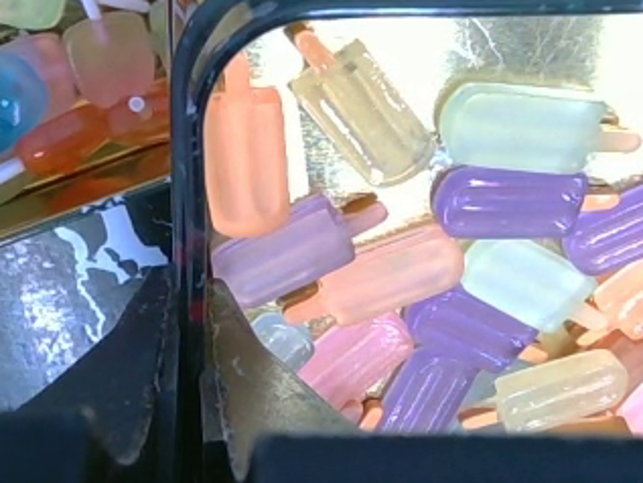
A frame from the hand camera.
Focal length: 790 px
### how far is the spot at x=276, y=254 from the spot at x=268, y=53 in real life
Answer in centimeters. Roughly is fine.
4 cm.

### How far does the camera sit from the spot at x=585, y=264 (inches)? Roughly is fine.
7 in.

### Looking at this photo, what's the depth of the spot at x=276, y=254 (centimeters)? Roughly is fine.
15 cm.

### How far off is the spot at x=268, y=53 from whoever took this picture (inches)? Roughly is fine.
5 in.

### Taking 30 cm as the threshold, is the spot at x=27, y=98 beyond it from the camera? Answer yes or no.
No.

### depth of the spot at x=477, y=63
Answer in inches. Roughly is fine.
6 in.

